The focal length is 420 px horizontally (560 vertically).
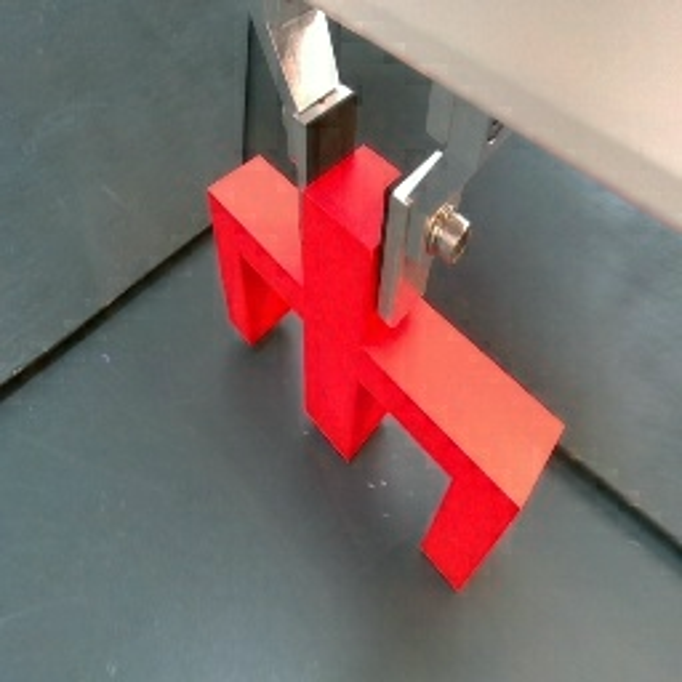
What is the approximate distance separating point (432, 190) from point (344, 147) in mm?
45

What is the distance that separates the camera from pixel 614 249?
0.626 feet

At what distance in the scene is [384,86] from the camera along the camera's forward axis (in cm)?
24.4

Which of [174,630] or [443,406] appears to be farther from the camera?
[174,630]

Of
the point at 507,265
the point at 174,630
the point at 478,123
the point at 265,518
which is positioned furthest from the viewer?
the point at 507,265

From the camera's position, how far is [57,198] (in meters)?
0.232

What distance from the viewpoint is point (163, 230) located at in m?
0.265

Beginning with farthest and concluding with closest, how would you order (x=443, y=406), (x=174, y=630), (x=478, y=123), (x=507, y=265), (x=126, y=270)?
1. (x=126, y=270)
2. (x=507, y=265)
3. (x=174, y=630)
4. (x=443, y=406)
5. (x=478, y=123)

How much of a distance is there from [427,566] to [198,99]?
0.840 feet

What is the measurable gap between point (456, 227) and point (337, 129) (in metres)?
0.050

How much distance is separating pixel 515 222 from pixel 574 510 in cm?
10.8

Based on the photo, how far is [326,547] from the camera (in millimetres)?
184

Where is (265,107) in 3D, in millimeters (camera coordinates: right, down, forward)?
(-48, -125, 293)

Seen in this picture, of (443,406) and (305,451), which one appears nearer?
(443,406)

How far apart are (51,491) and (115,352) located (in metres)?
0.065

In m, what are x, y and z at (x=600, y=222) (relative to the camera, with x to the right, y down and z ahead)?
(0.126, -0.043, 0.194)

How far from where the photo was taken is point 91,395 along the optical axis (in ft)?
0.730

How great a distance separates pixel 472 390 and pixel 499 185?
4.32 inches

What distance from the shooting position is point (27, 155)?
0.225 metres

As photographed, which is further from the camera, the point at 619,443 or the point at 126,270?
the point at 126,270

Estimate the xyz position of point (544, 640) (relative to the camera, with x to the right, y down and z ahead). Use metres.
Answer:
(0.085, 0.089, 0.166)

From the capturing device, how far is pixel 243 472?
201mm

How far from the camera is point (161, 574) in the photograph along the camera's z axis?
0.582ft
